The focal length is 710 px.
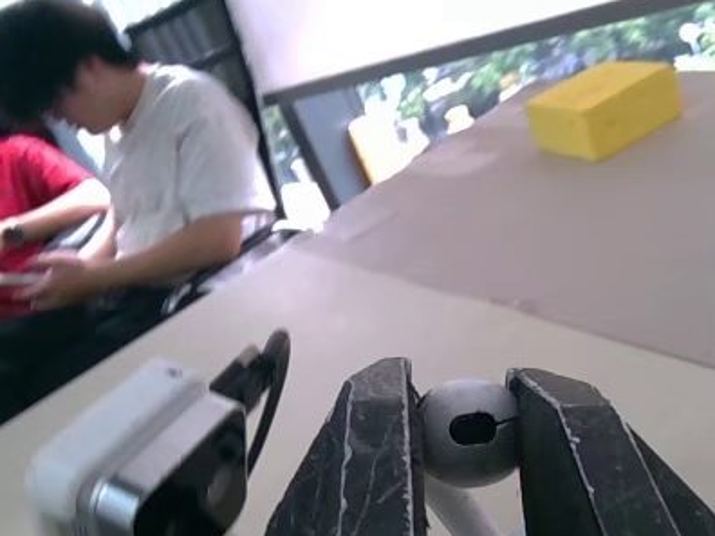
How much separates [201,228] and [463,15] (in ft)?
1.659

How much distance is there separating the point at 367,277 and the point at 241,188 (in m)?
0.573

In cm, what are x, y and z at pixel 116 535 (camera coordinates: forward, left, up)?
(15.3, 5.2, -5.8)

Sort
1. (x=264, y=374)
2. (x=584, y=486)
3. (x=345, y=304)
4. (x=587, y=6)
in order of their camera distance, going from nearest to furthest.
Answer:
(x=584, y=486) < (x=264, y=374) < (x=345, y=304) < (x=587, y=6)

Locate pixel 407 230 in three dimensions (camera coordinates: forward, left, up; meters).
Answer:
(0.647, -0.046, 0.034)

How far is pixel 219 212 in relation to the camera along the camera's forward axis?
3.647ft

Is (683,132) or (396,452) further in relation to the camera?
(683,132)

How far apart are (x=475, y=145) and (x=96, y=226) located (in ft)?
3.211

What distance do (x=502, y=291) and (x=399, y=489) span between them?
418 millimetres

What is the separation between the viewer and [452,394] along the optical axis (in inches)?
3.72

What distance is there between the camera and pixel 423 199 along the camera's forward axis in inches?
27.55

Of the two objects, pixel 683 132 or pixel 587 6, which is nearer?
pixel 683 132

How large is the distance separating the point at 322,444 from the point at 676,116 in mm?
624

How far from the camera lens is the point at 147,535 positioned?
0.506ft

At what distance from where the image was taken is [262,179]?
1.161 metres

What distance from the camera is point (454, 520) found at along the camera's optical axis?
10.3 centimetres

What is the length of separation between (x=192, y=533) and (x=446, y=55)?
1.032m

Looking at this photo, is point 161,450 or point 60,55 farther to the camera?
point 60,55

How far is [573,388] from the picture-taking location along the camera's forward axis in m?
0.087

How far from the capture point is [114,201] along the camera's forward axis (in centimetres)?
120.1

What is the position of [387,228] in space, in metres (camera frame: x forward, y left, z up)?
(0.672, -0.029, 0.037)

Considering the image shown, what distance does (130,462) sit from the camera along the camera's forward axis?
15.7cm

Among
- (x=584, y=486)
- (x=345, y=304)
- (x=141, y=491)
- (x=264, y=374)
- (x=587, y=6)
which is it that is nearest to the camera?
(x=584, y=486)
